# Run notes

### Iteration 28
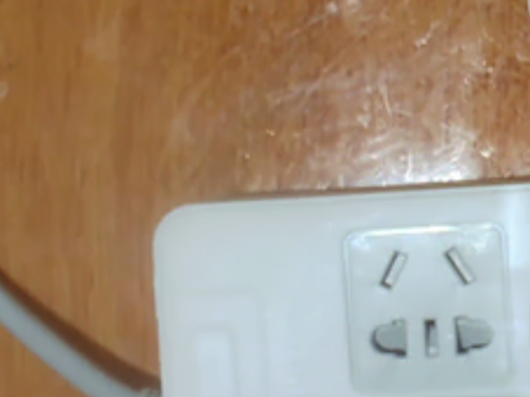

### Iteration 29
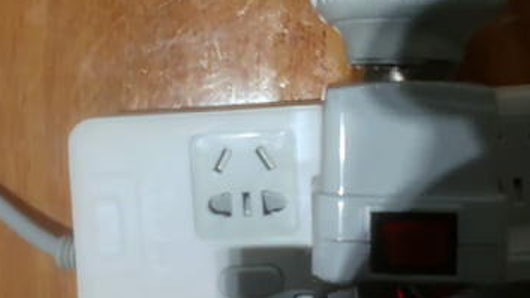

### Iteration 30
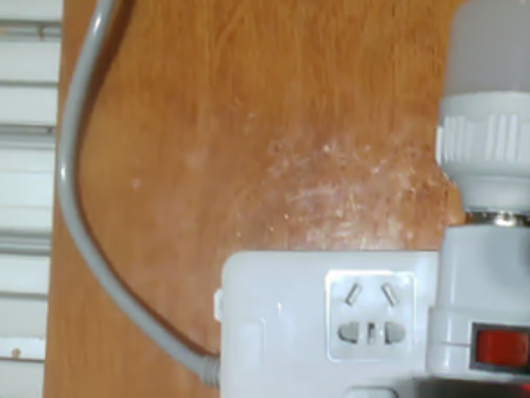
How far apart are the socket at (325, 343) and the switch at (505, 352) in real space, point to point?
9.1 cm
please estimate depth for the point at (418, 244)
Approximately 32.7 cm.
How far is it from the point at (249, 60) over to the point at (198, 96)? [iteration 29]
Looks like 2.3 cm.
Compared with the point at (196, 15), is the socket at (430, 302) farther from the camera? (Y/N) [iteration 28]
N
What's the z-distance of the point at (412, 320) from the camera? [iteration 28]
21.6 cm, roughly.
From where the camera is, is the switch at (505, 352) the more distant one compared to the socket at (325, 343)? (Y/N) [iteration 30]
N
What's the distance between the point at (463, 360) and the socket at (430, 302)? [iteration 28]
Estimated: 1.4 cm.
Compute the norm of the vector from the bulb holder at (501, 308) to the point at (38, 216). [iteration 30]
Roughly 21.6 cm in a straight line.
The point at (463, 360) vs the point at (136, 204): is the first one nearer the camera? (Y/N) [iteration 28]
Y
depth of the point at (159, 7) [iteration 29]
Roughly 25.1 cm.
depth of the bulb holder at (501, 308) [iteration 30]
Depth: 22.8 cm.
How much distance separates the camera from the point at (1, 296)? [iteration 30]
36.8 cm.
